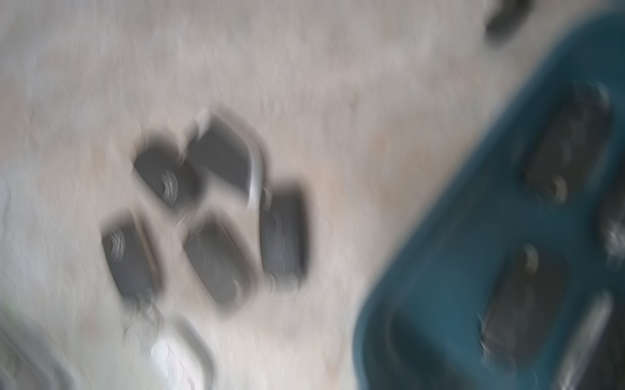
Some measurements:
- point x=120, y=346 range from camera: 290mm
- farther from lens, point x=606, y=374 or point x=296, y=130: point x=296, y=130
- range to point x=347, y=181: 267mm
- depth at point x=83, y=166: 327mm
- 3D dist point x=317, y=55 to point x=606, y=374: 274mm
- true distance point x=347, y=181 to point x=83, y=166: 244mm
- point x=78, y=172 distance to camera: 328mm
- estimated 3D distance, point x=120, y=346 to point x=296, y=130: 221mm
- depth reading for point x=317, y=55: 290mm
